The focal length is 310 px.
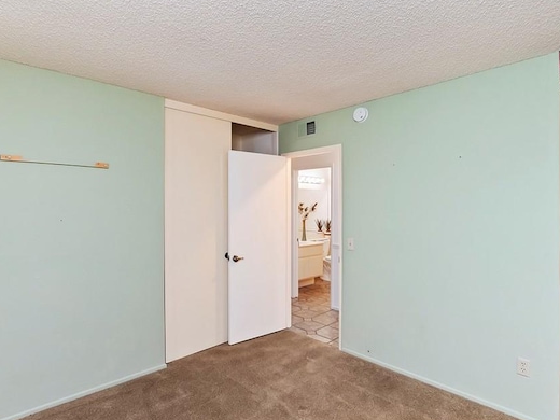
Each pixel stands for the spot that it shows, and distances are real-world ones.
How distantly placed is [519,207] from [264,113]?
2354 millimetres

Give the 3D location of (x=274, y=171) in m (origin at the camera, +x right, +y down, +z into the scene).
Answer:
(-0.08, -0.44, 3.65)

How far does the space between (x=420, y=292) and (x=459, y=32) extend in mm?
1919

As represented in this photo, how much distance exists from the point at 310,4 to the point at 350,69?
2.78 ft

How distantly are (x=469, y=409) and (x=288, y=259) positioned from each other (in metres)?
2.12

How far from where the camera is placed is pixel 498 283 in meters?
2.38

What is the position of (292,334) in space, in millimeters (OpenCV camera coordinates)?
(132, 1445, 3641)

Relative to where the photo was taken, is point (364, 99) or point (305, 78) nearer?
point (305, 78)

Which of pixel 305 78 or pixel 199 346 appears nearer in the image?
pixel 305 78

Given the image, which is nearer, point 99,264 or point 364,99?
point 99,264

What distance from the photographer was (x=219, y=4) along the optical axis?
1.51m

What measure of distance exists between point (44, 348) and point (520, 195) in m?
3.52

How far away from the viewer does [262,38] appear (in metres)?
1.84

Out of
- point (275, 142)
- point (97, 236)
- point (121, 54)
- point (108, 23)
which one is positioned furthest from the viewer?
point (275, 142)

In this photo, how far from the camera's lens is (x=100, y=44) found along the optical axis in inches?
72.4

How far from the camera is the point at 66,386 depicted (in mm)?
2222

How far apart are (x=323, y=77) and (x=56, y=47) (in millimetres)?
1817

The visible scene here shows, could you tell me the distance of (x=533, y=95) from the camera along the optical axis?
7.32 ft

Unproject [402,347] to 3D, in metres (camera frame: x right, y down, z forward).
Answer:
(1.07, 1.21, 2.85)

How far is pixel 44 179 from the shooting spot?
2.14m

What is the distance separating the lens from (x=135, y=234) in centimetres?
261

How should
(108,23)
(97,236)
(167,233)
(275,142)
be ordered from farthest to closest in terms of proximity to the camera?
(275,142) > (167,233) > (97,236) > (108,23)

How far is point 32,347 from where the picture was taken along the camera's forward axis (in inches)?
81.7
